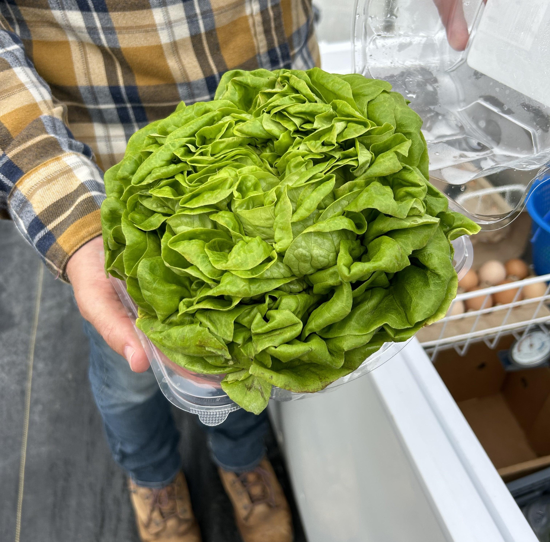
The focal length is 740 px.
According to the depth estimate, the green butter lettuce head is 467 mm from the camera.
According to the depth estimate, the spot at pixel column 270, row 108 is 506 mm from the camera.
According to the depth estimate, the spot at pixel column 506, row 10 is 520 mm from the camera.
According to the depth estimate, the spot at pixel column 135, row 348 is 522 mm from the camera.
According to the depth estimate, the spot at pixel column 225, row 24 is 613 mm from the camera.
